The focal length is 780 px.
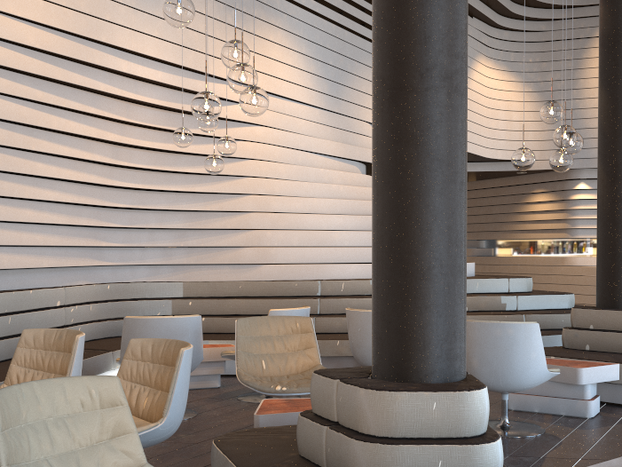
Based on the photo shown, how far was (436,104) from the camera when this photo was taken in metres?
2.99

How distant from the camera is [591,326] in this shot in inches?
266

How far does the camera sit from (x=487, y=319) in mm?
8140

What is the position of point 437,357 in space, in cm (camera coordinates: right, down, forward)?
(48, 47, 297)

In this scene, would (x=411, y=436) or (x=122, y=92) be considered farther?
(x=122, y=92)

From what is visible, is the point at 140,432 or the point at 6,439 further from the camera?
the point at 140,432

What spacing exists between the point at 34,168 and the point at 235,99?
2445 mm

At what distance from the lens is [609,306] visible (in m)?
6.80

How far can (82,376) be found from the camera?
282cm

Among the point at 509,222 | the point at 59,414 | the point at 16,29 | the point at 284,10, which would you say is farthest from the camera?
the point at 509,222

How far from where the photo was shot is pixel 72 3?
602 centimetres

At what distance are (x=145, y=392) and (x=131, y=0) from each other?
3848mm

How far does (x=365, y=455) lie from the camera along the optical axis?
9.11ft

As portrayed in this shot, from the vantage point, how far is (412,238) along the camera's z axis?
2.98 meters

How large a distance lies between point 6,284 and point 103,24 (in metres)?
2.20

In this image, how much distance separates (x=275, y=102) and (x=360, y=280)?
2103mm

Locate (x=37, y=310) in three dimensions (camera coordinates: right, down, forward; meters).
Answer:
(-2.27, 0.64, 6.42)

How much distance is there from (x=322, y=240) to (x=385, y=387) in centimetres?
565

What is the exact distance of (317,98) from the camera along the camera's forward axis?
9151mm

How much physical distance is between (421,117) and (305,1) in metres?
6.37

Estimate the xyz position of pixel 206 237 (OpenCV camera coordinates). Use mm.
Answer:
(-1069, 43, 7967)

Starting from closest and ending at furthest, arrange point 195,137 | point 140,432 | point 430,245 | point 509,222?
1. point 430,245
2. point 140,432
3. point 195,137
4. point 509,222
